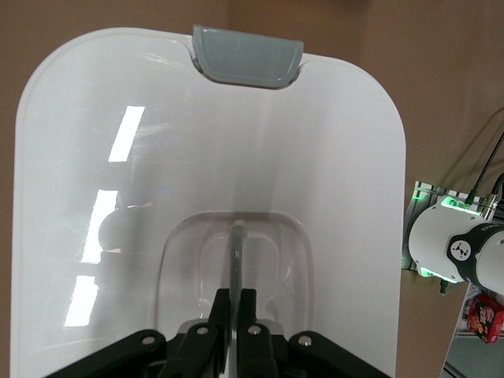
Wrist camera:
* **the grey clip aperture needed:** 27 millimeters
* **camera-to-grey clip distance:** 169 millimeters
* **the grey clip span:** 58 millimeters
